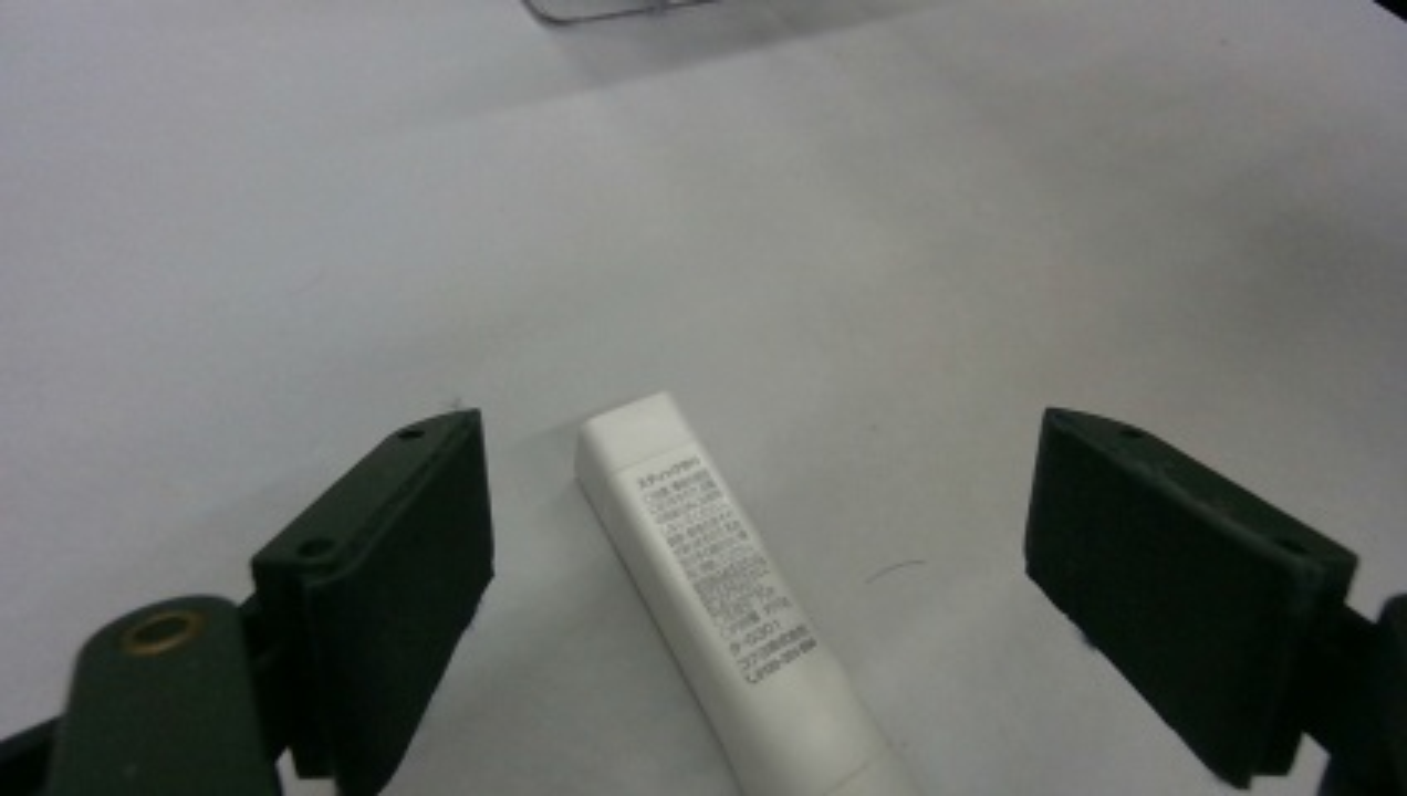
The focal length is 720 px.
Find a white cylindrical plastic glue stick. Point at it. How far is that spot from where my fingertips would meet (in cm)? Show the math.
Where the fingertips would meet: at (764, 446), depth ≈ 11.4 cm
White cylindrical plastic glue stick: at (794, 724), depth ≈ 10.6 cm
Ahead = object depth - fingertip depth = 10.6 - 11.4 = -0.8 cm
Right of the fingertips ≈ 0.4 cm
Down from the fingertips ≈ 4.1 cm
Straight-line distance = √(ahead² + right² + down²) = √((-0.8)² + 0.4² + 4.1²) = 4.2 cm
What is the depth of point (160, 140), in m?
0.17
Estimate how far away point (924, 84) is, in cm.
25.2
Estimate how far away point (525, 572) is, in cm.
13.1
